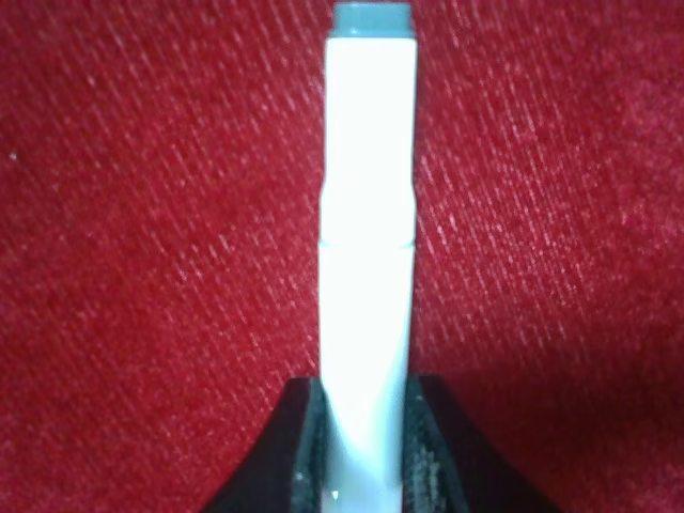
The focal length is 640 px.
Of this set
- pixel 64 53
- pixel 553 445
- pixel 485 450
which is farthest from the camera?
pixel 553 445

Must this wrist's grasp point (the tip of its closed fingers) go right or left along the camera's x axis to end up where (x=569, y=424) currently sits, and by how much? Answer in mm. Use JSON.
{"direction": "right", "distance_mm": 41}

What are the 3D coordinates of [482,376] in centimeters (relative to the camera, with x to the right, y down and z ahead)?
(2.8, 2.3, 12.7)

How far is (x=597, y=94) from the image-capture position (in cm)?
11.0

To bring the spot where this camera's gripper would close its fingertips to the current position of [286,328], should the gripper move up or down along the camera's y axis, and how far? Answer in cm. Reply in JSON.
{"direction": "up", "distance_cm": 1.8}

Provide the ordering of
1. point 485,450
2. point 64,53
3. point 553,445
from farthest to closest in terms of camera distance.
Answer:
point 553,445 > point 64,53 > point 485,450

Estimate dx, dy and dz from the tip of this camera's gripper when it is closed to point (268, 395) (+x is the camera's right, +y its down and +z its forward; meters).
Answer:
(-0.019, -0.004, 0.009)

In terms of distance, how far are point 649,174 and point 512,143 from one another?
0.025 meters

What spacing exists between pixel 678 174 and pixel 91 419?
0.107 m

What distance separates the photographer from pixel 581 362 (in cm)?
12.6

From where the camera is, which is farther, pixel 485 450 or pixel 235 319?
pixel 235 319

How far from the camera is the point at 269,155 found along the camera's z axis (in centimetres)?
11.3

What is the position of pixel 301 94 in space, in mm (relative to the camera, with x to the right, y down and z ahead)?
(-6, -28, 110)

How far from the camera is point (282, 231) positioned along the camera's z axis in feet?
0.386

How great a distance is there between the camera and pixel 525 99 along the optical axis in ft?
0.363

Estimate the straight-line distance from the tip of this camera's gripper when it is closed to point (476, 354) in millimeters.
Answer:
26

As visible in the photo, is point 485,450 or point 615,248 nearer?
point 485,450

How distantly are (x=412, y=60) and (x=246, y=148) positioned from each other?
0.032 m

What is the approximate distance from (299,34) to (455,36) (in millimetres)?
26

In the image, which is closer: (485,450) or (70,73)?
(485,450)

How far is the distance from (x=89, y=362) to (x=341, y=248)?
0.188 feet

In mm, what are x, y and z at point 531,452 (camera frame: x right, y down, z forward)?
(39, 39, 132)

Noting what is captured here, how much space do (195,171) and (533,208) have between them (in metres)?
0.061

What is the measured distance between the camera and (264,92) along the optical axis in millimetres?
110

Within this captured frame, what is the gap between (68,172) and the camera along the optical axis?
0.114m

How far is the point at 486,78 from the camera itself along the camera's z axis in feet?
0.358

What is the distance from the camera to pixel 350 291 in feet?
0.356
